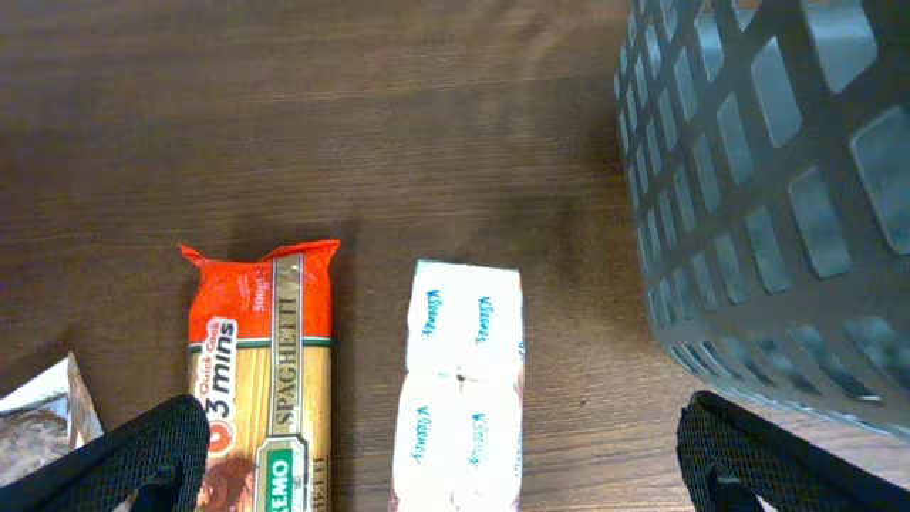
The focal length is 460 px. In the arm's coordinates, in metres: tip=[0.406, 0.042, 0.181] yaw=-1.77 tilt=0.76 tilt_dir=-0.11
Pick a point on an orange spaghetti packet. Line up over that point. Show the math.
Orange spaghetti packet: at (260, 312)
Spot straight below the gripper: (475, 409)
Offset right in the picture ≈ -0.122 m
Offset up in the picture ≈ 0.050 m
Picture right, in the arm's axes = (cos(yaw), sin(yaw)) = (cos(-1.77), sin(-1.77)) = (-0.198, -0.980)
Picture up, in the arm's axes = (-sin(yaw), cos(yaw)) = (0.980, -0.198)
Move = offset right × picture right + offset up × picture up = -0.122 × (-0.198, -0.980) + 0.050 × (0.980, -0.198) = (0.073, 0.110) m
Goal = tip + move = (0.406, 0.042) + (0.073, 0.110) = (0.479, 0.152) m
Distance to move = √(0.073² + 0.110²) = 0.132 m
Lined up before the move (within 0.02 m)? 0.132 ≥ 0.02, so no
